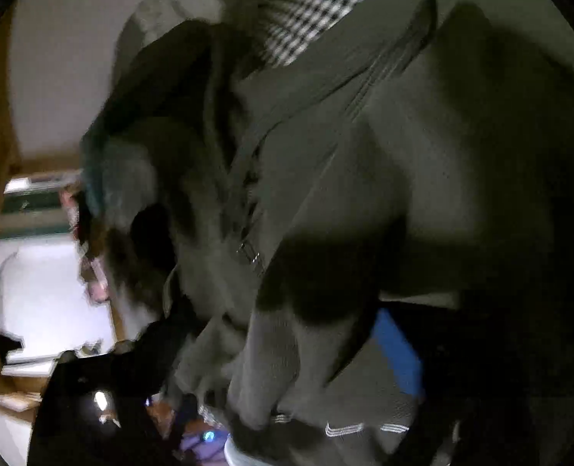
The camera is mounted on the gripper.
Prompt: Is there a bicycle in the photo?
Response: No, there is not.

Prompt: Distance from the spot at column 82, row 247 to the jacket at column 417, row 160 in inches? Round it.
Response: Roughly 53 in in a straight line.

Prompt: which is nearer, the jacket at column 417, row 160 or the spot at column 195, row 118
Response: The jacket at column 417, row 160, I think.

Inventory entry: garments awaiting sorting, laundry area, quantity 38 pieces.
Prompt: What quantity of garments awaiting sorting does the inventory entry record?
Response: The entry records 38 pieces.

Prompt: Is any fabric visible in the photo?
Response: Yes, dark fabric fills much of the view.

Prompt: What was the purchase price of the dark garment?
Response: The photo cannot show that.

